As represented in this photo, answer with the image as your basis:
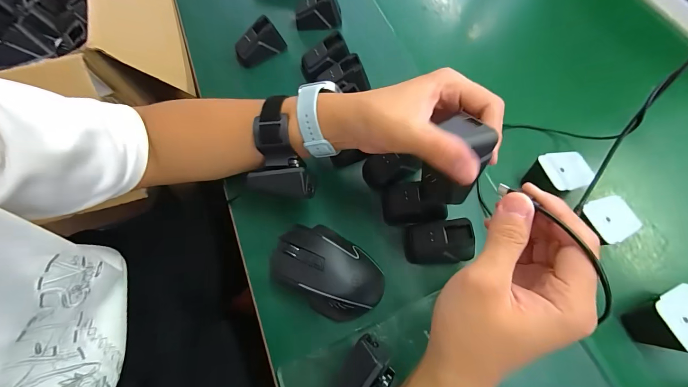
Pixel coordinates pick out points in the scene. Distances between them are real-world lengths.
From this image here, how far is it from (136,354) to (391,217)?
1.351 feet

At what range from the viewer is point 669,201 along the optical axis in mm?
483

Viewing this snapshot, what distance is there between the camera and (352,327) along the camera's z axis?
11.94 inches

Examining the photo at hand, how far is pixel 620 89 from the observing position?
60.5cm

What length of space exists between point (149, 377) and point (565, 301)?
50.4 centimetres

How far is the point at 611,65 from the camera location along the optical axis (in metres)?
0.62

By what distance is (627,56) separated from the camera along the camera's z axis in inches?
23.03

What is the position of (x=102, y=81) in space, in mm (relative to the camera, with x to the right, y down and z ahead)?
(-309, -143, 388)

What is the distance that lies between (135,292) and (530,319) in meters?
0.53

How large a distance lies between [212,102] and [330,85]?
13.2 centimetres

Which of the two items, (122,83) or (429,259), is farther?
(122,83)

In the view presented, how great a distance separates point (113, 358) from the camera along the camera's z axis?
0.31 m

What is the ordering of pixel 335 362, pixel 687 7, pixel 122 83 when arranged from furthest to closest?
1. pixel 687 7
2. pixel 122 83
3. pixel 335 362

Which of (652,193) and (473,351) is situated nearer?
(473,351)

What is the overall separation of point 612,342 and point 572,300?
8.47 inches

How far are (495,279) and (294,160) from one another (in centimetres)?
20.6

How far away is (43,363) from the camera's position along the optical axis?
26.8 centimetres

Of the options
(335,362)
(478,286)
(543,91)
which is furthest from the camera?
(543,91)

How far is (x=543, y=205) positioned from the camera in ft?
0.61

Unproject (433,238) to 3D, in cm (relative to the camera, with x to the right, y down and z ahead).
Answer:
(9.1, 4.6, 31.0)

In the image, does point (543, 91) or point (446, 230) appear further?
point (543, 91)

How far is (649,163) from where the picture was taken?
20.15 inches

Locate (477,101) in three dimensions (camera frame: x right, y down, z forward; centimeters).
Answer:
(10.2, -7.0, 23.2)
